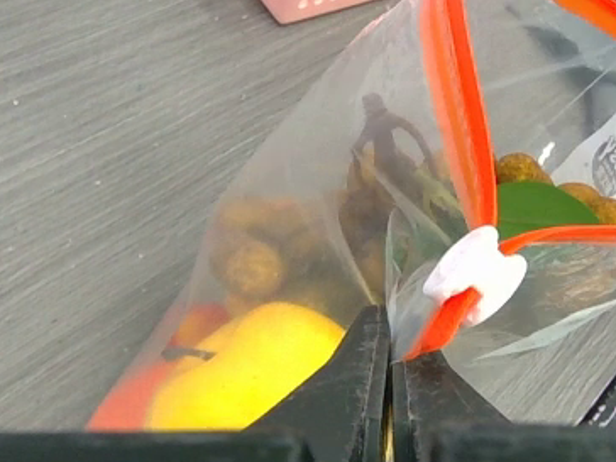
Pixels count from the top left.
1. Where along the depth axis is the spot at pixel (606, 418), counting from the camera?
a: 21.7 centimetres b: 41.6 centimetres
b: 41.6 centimetres
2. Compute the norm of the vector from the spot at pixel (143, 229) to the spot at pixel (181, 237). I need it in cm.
2.2 centimetres
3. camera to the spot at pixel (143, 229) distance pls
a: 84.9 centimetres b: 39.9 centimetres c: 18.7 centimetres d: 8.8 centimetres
b: 39.9 centimetres
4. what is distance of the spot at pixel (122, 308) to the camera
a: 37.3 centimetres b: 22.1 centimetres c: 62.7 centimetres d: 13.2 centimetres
a: 37.3 centimetres
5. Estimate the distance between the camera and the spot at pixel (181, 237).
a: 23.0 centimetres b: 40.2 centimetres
b: 40.2 centimetres
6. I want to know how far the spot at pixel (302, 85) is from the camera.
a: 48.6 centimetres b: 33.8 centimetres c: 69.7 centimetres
a: 48.6 centimetres
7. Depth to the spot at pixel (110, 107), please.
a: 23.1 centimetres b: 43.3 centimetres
b: 43.3 centimetres
